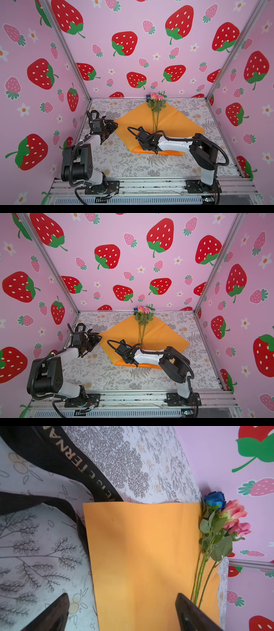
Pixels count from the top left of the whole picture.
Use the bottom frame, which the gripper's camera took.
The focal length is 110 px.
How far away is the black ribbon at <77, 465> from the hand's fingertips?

It's 13.4 centimeters.

